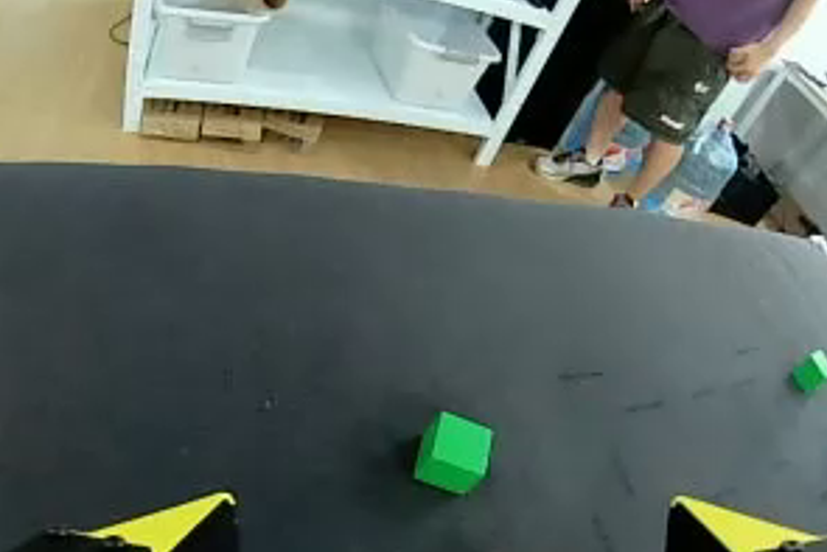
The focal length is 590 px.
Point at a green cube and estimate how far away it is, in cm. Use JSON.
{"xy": [458, 446], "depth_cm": 29.7}
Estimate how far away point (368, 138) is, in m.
1.743
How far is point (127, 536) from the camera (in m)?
0.081
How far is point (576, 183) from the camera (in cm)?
202.6
